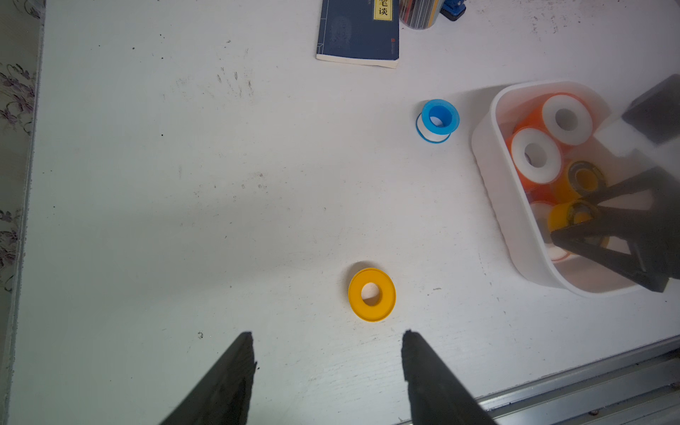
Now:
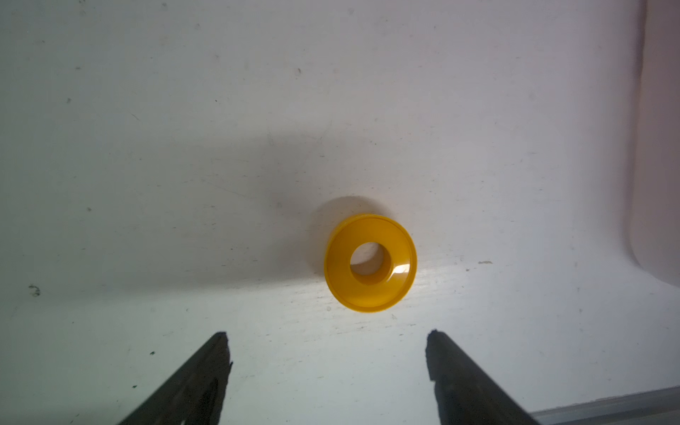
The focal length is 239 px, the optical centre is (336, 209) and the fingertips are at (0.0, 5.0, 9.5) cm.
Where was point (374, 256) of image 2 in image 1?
[374, 293]
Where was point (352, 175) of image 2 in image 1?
[355, 251]
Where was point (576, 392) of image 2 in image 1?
[523, 371]
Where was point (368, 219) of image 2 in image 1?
[367, 270]
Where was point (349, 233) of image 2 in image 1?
[358, 279]
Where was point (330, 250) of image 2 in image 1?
[350, 289]
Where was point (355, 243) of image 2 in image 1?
[362, 284]
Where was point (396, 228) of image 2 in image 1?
[382, 274]
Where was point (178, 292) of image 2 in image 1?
[272, 327]
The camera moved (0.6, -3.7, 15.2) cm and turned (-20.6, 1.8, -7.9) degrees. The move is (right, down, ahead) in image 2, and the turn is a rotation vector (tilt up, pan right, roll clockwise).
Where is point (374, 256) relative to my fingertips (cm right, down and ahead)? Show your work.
Match in image 1: (374, 293)
Lens distortion: small, but non-square pixels can throw off triangulation
Depth ≈ 15.8 cm
Right of the camera ≈ 2.5 cm
Down from the camera ≈ 2.9 cm
Offset = (right, down, depth) − fingertips = (2.5, 2.9, 15.8) − (0.0, 5.0, 9.5) = (2.5, -2.1, 6.3) cm
Would the fingertips close on that exact spot? no
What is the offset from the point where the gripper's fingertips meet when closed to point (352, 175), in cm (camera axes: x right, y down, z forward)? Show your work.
Match in image 1: (355, 251)
Lens distortion: small
With the camera's turn undone = (355, 251) rotated by (20.6, -1.8, 7.9) degrees = (347, 166)
Shift in y = 166 − 175 = -9 px, too small to triangulate
Depth ≈ 15.1 cm
Right of the camera = (x − centre x) × depth / focal length = (352 − 336) × 15.1 / 239 = 1.0 cm
Down from the camera = (y − centre y) × depth / focal length = (175 − 209) × 15.1 / 239 = -2.1 cm
Offset = (right, down, depth) − fingertips = (1.0, -2.1, 15.1) − (0.0, 5.0, 9.5) = (1.0, -7.1, 5.6) cm
Would the fingertips close on that exact spot? no
